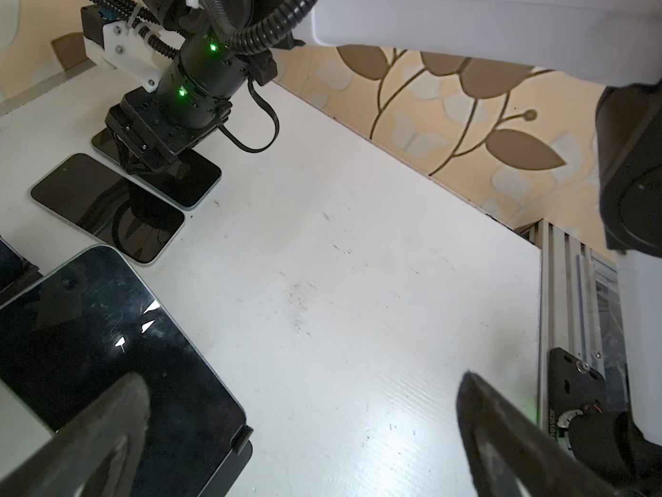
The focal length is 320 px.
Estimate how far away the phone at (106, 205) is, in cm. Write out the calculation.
Actual size ~ 14.6 cm
Edges: (51, 172), (167, 242)
Size in the image = sqrt((167 - 51)**2 + (242 - 172)**2) = 135 px
Distance from the camera = focal length * actual size / size in the image = 320 * 14.6 / 135 = 34.6 cm
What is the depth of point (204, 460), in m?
0.194
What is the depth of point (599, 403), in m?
0.383
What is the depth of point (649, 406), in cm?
22.6
